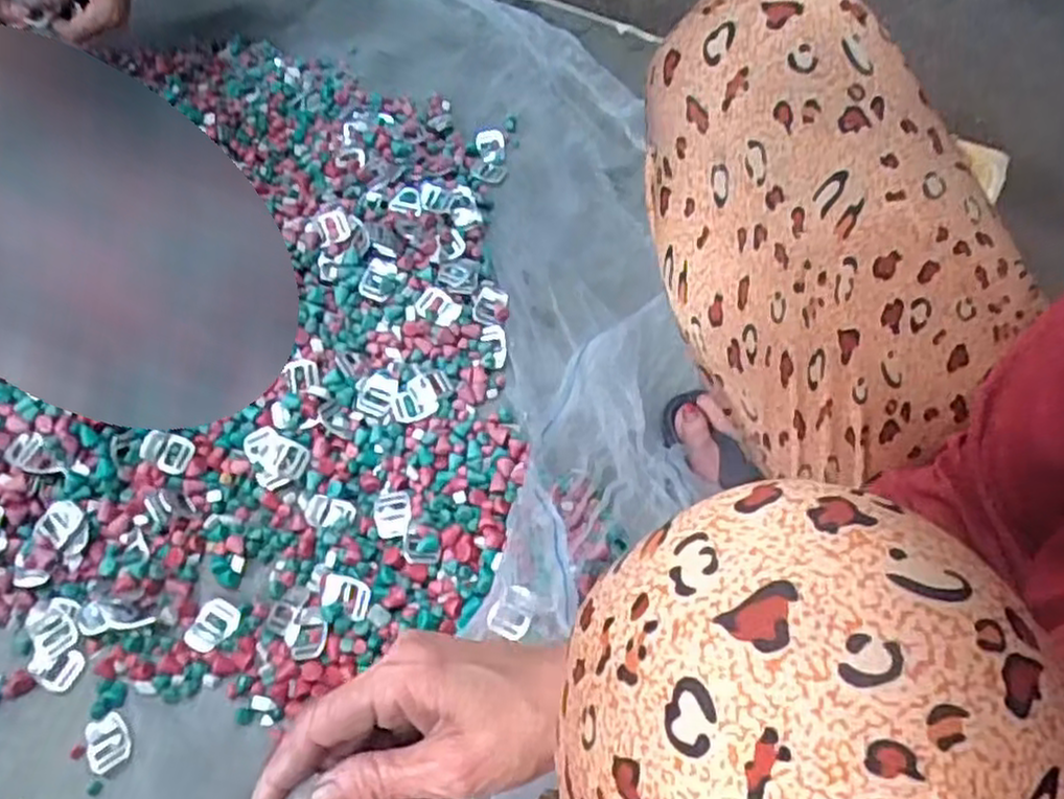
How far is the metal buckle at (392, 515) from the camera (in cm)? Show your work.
Edge pixels: (391, 491), (391, 539)
Physical span ≈ 3.8 cm
Apparent span = 539 - 491 = 48 px
Focal length ≈ 780 px
Distance = focal length * physical span / apparent span = 780 * 3.8 / 48 = 61.8 cm
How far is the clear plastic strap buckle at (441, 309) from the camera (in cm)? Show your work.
Edge pixels: (422, 293), (456, 320)
Physical span ≈ 4.0 cm
Apparent span = sqrt((456 - 422)^2 + (320 - 293)^2) = 43 px
Distance = focal length * physical span / apparent span = 780 * 4.0 / 43 = 72.6 cm
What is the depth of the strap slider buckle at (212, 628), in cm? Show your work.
Edge pixels: (229, 602), (196, 652)
Physical span ≈ 4.5 cm
Apparent span = sqrt((229 - 196)^2 + (652 - 602)^2) = 60 px
Distance = focal length * physical span / apparent span = 780 * 4.5 / 60 = 58.5 cm
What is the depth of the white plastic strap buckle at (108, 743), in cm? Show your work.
Edge pixels: (108, 713), (108, 773)
Physical span ≈ 4.3 cm
Apparent span = 773 - 713 = 60 px
Distance = focal length * physical span / apparent span = 780 * 4.3 / 60 = 55.9 cm
